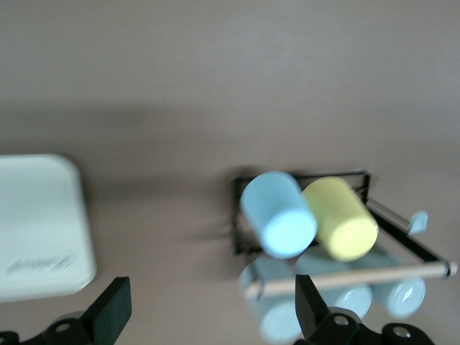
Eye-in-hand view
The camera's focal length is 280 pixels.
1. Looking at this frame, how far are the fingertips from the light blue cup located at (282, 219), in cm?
about 13.7 cm
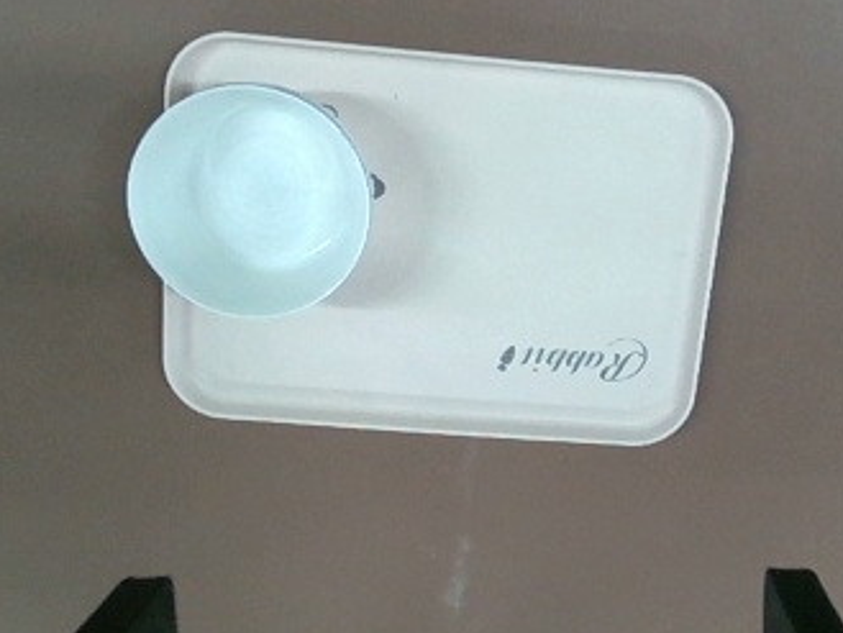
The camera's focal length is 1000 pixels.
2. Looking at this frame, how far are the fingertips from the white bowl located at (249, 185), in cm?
about 39.9 cm
